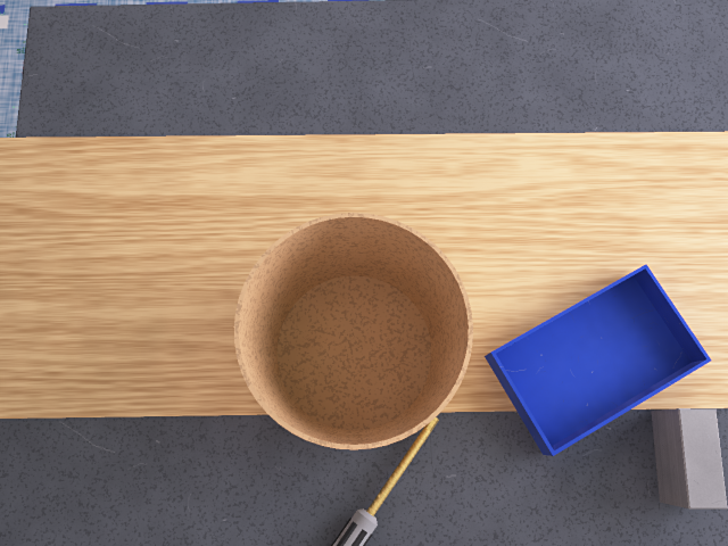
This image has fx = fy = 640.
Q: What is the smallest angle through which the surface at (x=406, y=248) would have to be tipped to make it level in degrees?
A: 87
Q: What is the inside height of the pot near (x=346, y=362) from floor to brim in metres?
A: 0.11
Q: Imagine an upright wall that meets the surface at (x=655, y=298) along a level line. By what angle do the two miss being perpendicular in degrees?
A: 88
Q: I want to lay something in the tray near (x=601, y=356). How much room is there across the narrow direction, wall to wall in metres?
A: 0.07
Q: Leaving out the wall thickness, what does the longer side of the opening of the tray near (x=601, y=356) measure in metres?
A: 0.13
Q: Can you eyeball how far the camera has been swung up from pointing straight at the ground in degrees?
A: 14
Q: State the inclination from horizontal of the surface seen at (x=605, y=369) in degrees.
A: 0
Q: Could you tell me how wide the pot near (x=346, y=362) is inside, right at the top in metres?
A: 0.13
